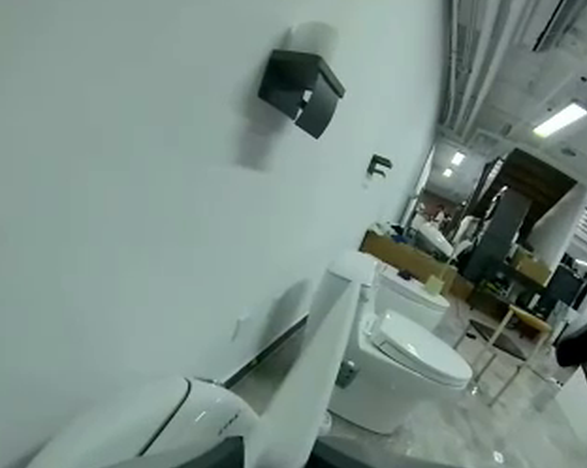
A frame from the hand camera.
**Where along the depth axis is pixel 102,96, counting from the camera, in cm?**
30.6

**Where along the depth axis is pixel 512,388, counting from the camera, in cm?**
198.0

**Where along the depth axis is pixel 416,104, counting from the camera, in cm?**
222.5

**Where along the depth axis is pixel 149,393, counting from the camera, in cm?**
27.0

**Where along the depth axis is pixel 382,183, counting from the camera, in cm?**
220.5

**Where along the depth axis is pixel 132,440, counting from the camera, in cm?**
19.6

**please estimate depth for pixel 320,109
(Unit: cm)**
61.3

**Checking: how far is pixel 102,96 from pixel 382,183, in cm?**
211.8

